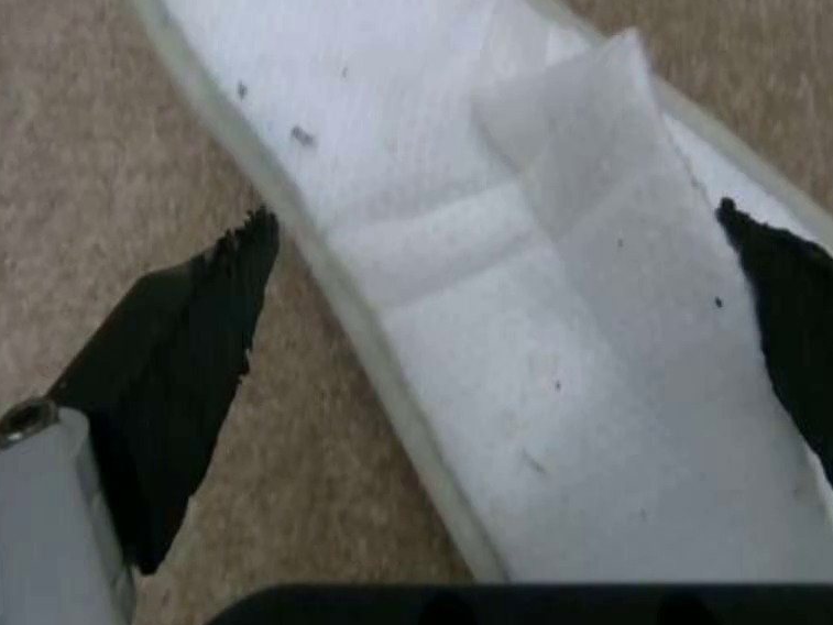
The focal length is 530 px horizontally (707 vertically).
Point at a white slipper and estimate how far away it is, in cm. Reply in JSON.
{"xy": [480, 177], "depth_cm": 15.1}
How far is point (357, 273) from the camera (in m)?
0.15
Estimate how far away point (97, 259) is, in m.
0.16
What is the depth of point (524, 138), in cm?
14.8
